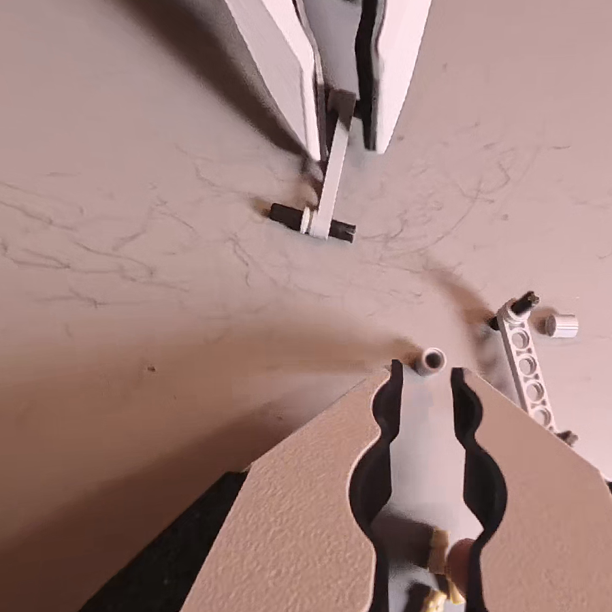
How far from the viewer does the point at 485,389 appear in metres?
0.114

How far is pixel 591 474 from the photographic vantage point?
82 millimetres

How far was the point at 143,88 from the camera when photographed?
183 millimetres

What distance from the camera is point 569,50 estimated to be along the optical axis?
0.668ft

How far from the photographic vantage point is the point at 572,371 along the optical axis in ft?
0.535

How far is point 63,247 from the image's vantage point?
0.166 m

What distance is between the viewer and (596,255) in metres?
0.178

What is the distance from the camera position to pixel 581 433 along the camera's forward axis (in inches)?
6.13

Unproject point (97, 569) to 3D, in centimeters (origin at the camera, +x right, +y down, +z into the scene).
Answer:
(-4.8, 6.6, 13.8)

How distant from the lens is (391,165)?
182mm
